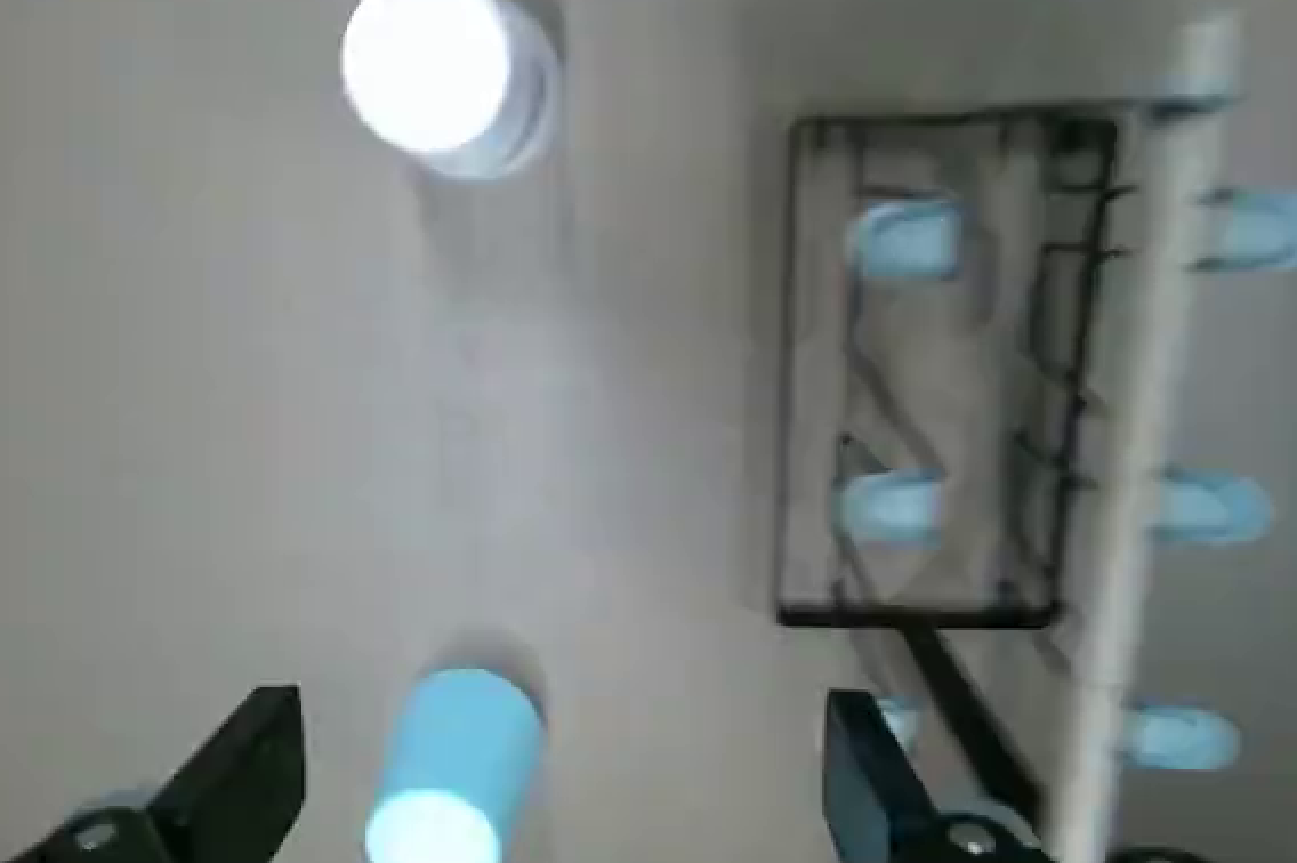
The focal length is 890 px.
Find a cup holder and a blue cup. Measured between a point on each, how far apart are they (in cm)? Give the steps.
Cup holder: pixel (999, 382), depth ~ 39.4 cm
Blue cup: pixel (446, 784), depth ~ 36.7 cm
Difference in the image plane ~ 29.4 cm
Depth difference = 39.4 - 36.7 = 2.7 cm
Total distance = sqrt(difference in the image plane**2 + depth difference**2) = sqrt(29.4**2 + 2.7**2) = 29.5 cm
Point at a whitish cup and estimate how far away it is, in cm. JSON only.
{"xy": [441, 67], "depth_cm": 29.3}
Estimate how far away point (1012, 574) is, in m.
0.41
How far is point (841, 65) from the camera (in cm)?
36.5
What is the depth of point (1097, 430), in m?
0.40
